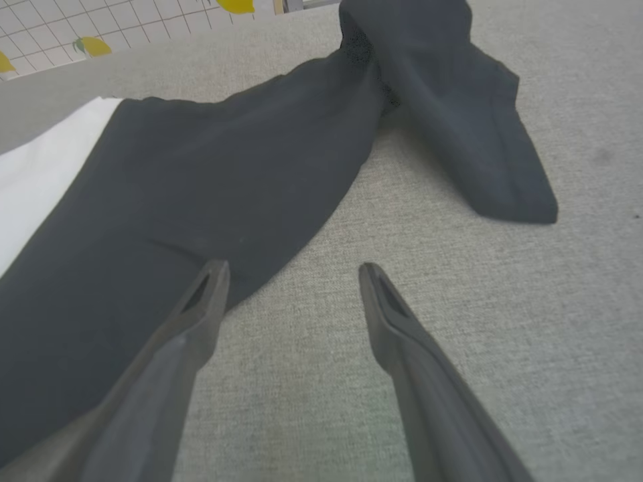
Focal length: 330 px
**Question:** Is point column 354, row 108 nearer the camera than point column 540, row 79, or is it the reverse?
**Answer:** Point column 354, row 108.

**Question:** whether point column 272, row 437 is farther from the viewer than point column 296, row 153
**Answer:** No.

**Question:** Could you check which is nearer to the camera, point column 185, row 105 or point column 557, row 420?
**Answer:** Point column 557, row 420.

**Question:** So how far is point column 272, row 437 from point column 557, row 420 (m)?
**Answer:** 0.101 m.

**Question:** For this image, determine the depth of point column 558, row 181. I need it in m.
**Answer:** 0.170 m.

